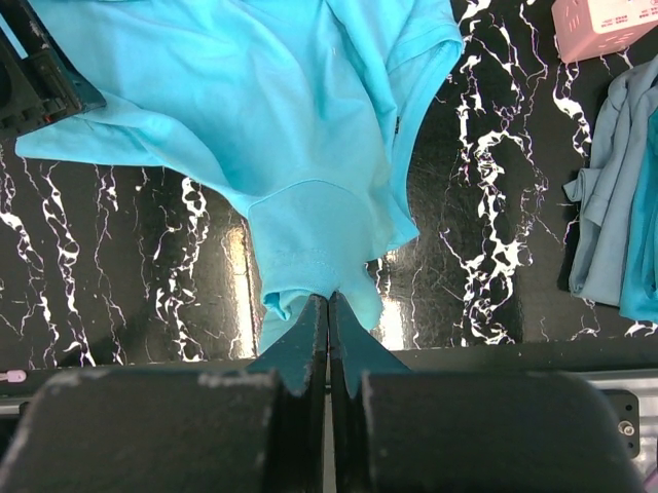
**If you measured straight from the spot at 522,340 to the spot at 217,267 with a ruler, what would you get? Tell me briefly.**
Straight line: 12.9 inches.

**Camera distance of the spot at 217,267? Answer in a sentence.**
I'd estimate 17.1 inches.

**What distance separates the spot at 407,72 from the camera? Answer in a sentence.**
It's 14.2 inches away.

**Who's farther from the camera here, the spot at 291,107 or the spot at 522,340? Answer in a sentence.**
The spot at 522,340 is further away.

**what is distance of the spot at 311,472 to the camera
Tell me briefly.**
2.6 inches, roughly.

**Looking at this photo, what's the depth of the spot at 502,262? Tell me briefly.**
Approximately 16.0 inches.

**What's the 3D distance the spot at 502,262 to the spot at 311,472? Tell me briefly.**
About 15.1 inches apart.

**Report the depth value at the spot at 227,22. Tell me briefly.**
About 15.0 inches from the camera.

